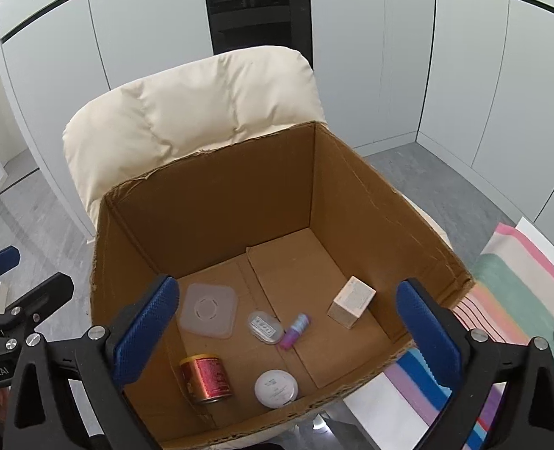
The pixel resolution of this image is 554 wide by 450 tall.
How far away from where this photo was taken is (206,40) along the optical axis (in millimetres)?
668

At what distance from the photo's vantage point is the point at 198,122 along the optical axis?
17.27 inches

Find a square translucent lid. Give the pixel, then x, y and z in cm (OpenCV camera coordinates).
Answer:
[209, 311], at (-10.0, 12.8, 36.1)

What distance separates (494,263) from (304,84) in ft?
1.605

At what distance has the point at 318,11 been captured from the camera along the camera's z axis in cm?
70.6

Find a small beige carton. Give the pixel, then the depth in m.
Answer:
[351,302], 0.329 m

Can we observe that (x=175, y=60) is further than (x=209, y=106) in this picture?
Yes

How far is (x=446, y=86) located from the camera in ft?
3.315

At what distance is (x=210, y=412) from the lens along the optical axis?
0.283 meters

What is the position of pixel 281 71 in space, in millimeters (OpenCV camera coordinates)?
(6, -289, 433)

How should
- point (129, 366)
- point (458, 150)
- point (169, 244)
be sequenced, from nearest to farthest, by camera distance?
point (129, 366) → point (169, 244) → point (458, 150)

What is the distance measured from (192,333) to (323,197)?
11.45 inches

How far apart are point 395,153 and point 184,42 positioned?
3.978ft

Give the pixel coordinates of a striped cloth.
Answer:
(518, 283)

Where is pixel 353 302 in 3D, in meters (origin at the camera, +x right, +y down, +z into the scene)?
(0.102, 0.106, 0.330)

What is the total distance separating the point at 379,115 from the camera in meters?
1.166

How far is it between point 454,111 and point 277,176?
1260 millimetres

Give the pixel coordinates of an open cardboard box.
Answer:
(221, 211)

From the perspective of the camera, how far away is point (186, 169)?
29.2cm

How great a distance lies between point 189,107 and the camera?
0.422 metres

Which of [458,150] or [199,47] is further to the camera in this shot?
[458,150]

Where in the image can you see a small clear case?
(266, 328)

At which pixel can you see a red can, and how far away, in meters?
(206, 376), 0.277 meters
